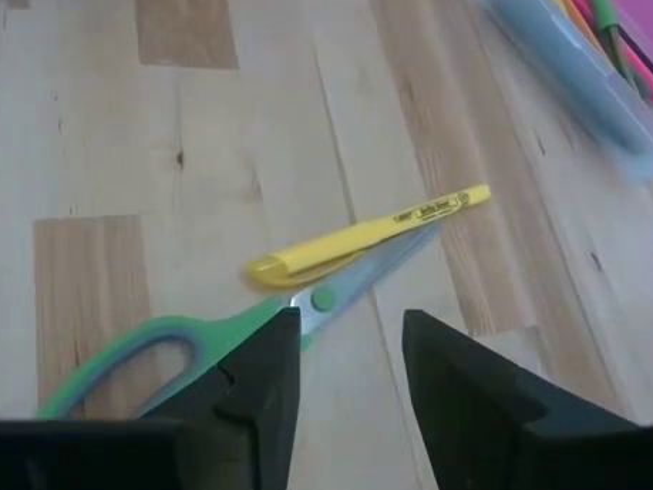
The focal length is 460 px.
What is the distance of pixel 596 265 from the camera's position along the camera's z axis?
10.56 inches

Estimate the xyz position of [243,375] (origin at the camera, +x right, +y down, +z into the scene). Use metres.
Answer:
(-0.013, 0.020, 0.071)

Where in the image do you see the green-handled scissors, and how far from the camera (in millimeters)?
(181,349), 170 millimeters

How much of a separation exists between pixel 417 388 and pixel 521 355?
15.4cm

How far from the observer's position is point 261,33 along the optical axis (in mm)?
239

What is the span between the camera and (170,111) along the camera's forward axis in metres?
0.204

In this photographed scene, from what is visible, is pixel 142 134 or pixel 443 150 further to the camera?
pixel 443 150

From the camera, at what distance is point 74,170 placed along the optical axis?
0.591 feet

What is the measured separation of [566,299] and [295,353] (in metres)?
0.211

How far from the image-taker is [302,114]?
0.755 ft

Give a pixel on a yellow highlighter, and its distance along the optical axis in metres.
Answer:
(367,232), 0.212 metres

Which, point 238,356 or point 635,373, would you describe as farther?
point 635,373

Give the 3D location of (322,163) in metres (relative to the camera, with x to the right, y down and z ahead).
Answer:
(-0.002, -0.039, 0.224)

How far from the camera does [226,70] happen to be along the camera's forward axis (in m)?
0.223

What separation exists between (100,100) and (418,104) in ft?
0.538

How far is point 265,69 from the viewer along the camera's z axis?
23.2cm

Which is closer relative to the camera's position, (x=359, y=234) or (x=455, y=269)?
(x=359, y=234)

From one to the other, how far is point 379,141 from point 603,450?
210 millimetres

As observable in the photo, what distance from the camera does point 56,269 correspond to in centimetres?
16.5
